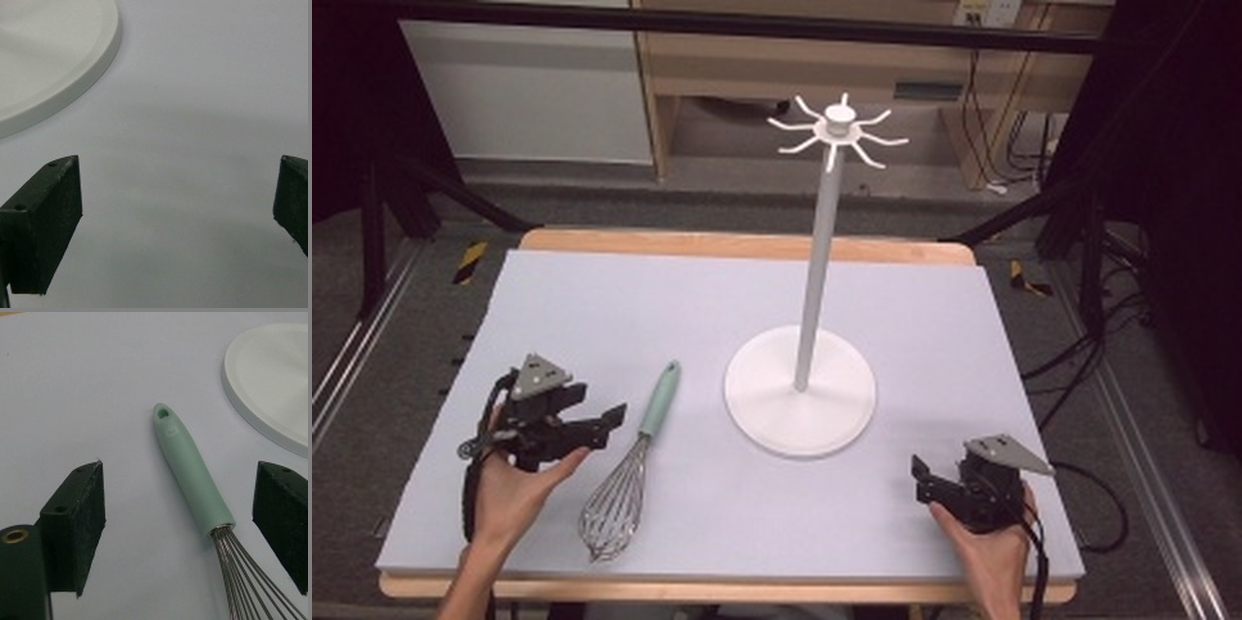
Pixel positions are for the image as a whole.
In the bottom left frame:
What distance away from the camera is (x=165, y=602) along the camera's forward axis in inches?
6.47

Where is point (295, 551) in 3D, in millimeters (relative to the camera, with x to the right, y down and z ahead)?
(41, 24, 80)

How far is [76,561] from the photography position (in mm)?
72

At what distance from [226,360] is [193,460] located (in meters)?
0.150

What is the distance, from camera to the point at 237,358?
29.4cm

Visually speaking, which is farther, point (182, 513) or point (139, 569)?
point (182, 513)

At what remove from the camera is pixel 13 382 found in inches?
10.38

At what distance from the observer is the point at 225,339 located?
331mm

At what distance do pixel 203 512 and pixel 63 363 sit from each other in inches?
8.39

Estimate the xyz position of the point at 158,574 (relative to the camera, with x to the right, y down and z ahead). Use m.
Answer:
(0.003, 0.068, 0.173)

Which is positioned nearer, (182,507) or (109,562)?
(109,562)

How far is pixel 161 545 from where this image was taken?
184 millimetres

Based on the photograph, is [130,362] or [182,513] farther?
[130,362]

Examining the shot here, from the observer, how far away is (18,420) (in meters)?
0.237

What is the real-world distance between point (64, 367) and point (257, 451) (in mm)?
203

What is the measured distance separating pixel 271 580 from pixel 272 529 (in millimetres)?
102

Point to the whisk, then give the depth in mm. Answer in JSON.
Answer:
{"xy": [195, 477], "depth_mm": 188}

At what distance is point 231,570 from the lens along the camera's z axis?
163mm
